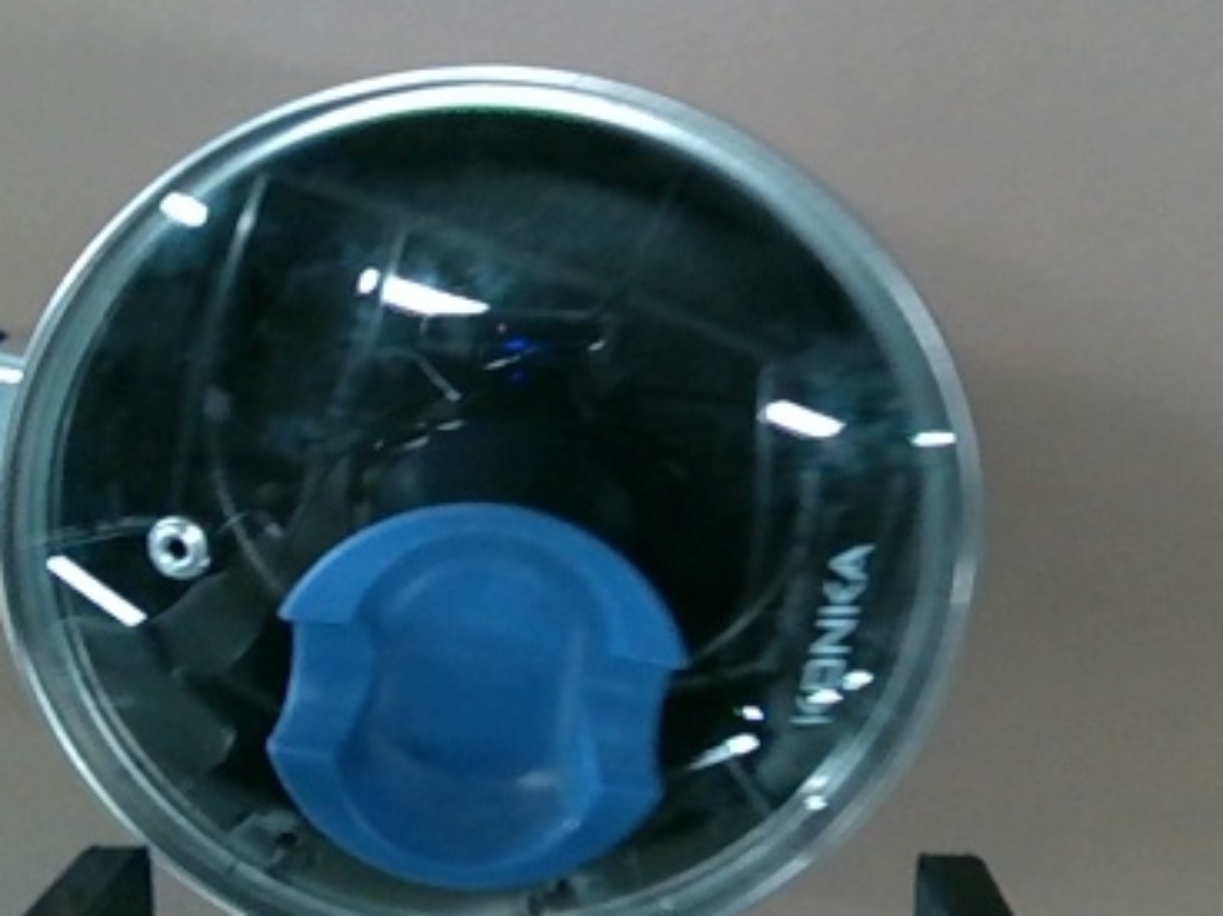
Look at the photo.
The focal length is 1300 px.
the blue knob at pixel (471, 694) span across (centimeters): 5.6
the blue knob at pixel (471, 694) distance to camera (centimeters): 19.3
